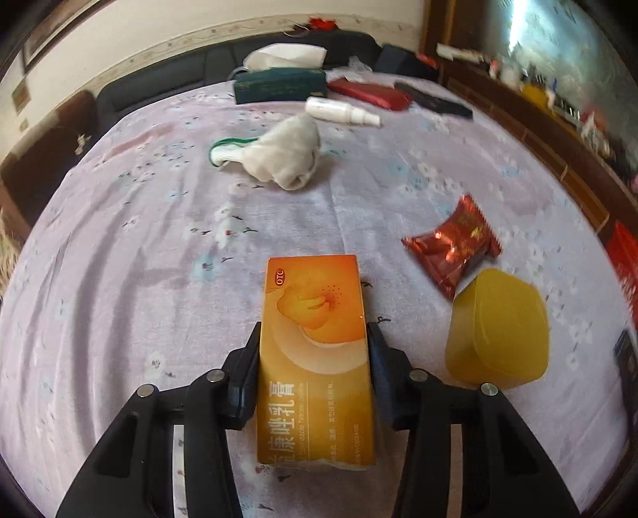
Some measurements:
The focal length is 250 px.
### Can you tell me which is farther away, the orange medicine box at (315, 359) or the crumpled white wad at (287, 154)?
crumpled white wad

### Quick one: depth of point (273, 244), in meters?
0.163

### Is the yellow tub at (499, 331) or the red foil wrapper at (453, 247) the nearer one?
yellow tub

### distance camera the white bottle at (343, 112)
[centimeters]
26.1

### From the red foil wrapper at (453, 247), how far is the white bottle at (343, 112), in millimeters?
227

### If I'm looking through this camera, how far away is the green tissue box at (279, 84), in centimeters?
28.7

